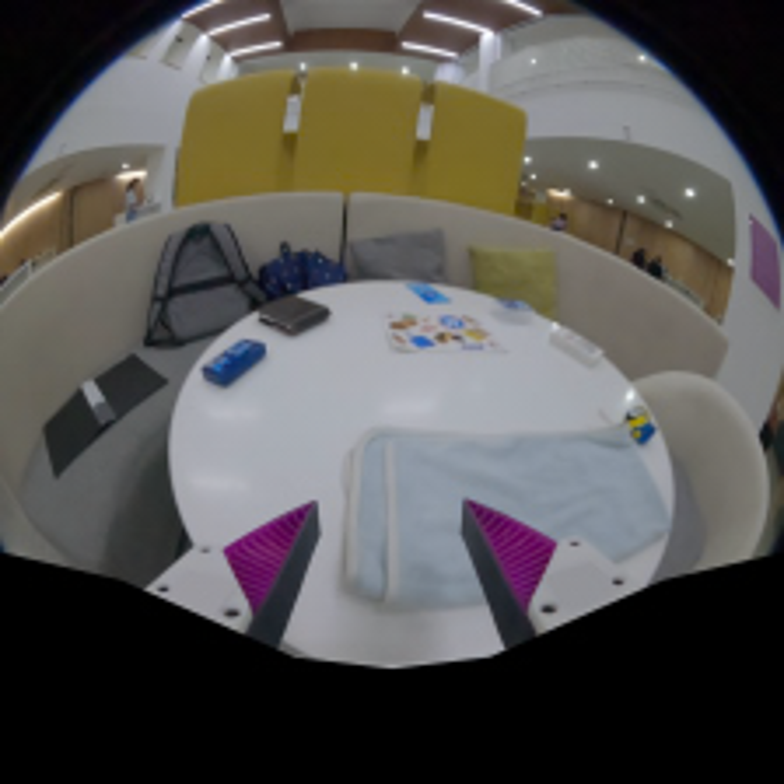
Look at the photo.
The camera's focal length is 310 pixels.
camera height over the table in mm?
248 mm

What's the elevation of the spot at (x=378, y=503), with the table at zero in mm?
0 mm

